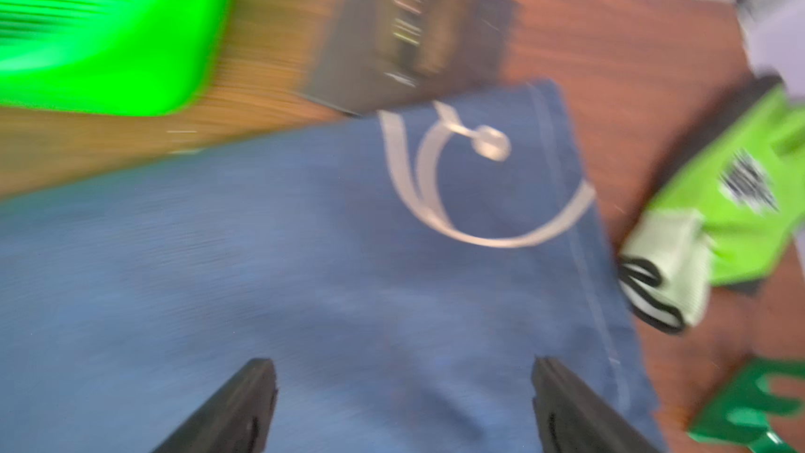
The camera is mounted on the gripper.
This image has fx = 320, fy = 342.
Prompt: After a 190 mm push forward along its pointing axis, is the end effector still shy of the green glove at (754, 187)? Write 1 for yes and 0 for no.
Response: 0

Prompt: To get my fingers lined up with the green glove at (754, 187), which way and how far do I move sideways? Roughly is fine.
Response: right by 268 mm

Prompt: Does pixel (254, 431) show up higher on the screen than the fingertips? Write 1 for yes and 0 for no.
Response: 0

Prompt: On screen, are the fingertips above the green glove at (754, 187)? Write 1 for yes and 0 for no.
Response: 0

